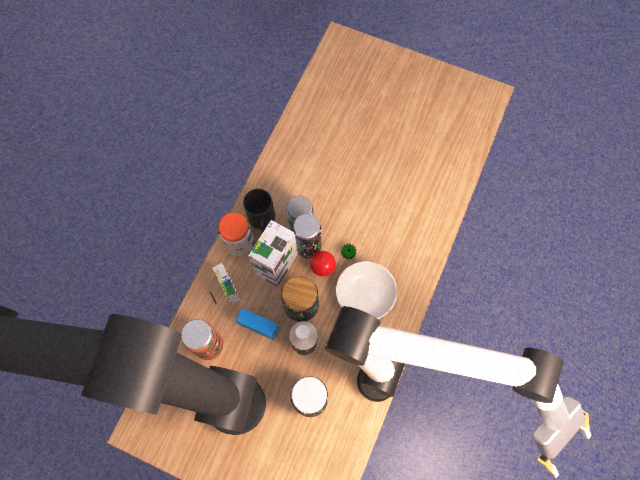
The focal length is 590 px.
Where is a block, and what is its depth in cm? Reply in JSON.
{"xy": [257, 324], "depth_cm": 138.5}
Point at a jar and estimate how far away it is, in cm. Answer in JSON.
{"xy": [202, 339], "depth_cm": 127.0}
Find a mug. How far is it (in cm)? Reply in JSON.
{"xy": [259, 205], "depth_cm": 152.9}
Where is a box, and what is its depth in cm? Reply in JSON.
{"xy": [274, 253], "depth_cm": 132.1}
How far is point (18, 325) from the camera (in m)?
0.856
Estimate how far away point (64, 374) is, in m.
0.809
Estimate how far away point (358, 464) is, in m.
1.325
